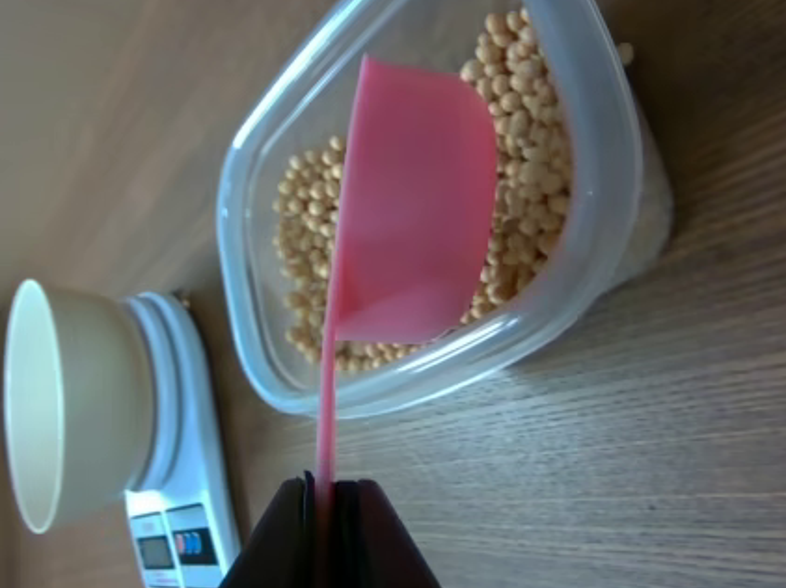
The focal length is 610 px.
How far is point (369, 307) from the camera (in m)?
0.12
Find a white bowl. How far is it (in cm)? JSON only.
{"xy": [81, 417], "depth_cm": 34.3}
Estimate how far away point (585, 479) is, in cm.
19.7
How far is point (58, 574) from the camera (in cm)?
75.4
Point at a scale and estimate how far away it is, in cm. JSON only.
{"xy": [176, 499], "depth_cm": 40.6}
